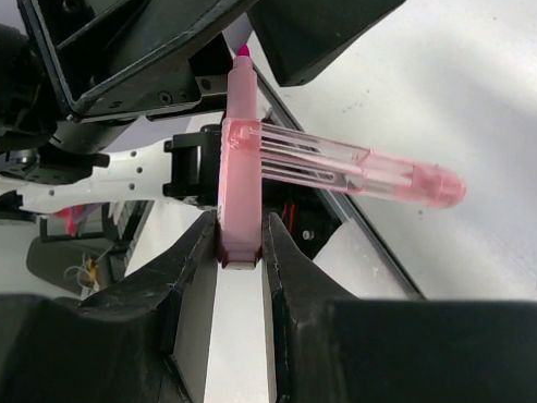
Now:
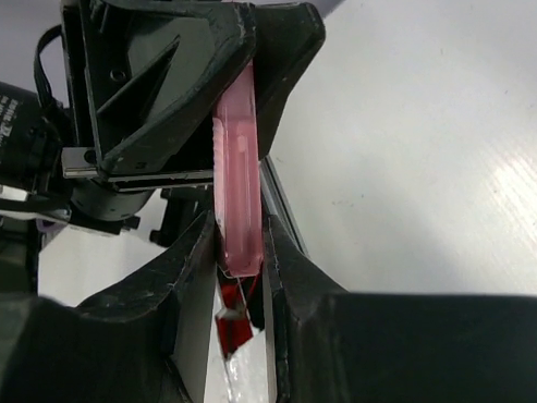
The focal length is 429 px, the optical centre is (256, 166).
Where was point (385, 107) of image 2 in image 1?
out of view
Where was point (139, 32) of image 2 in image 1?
moved
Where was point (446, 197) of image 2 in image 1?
[447, 51]
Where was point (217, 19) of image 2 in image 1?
moved
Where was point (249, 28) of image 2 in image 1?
moved
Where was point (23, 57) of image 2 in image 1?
hidden
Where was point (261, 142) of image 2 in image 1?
moved
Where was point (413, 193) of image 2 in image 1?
[414, 63]
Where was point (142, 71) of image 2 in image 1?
moved
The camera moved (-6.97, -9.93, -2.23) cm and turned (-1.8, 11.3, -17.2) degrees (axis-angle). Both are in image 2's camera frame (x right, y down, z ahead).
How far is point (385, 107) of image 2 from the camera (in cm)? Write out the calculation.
Same point in image 1: out of view, so can't triangulate
Estimated depth ≈ 49.4 cm
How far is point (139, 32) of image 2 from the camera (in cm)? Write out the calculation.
Same point in image 1: it moved, so can't triangulate
Estimated depth ≈ 16.2 cm
